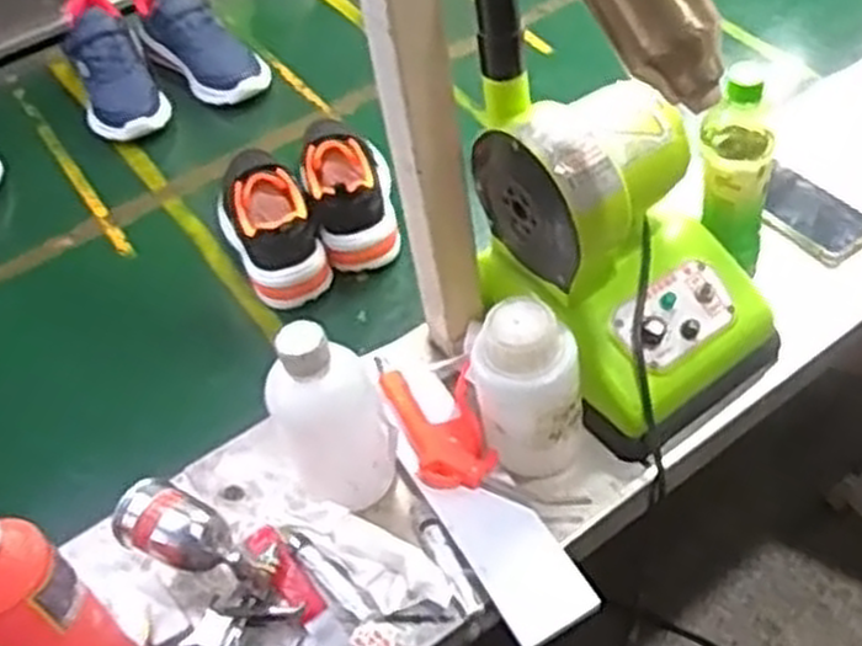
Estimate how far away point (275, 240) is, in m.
0.943
